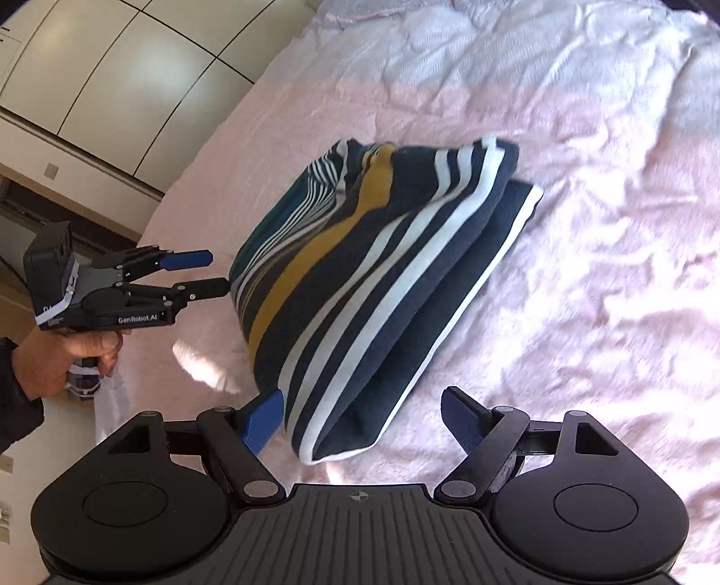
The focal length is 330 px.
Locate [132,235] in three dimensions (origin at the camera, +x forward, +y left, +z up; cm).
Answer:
(166.8, 143.5, 47.5)

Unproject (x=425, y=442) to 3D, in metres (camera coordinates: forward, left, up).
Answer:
(0.189, -0.037, -0.079)

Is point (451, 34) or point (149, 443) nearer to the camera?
point (149, 443)

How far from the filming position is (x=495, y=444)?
0.243 feet

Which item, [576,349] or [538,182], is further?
[538,182]

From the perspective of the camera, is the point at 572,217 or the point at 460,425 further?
the point at 572,217

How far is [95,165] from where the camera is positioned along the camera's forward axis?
4.292ft

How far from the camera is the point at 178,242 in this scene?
71.5 cm

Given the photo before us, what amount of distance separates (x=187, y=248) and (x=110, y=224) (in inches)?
60.33

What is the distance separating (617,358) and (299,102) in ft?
2.189

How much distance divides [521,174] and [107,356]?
1.207 ft

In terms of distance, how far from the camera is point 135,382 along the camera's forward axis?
2.013 ft

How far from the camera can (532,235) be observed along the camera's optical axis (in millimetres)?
189

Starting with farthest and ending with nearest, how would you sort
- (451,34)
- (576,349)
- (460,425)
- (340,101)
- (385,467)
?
(340,101)
(451,34)
(385,467)
(576,349)
(460,425)

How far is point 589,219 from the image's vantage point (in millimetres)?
168

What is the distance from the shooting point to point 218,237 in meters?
0.537

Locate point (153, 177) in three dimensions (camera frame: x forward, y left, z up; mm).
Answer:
(1593, 1269, 806)

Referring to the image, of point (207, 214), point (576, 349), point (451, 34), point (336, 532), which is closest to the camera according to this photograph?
point (336, 532)

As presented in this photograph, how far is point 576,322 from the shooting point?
0.159 m

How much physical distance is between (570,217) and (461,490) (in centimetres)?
18.8

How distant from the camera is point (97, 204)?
1.431m

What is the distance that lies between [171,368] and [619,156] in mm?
640

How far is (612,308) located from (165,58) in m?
2.188
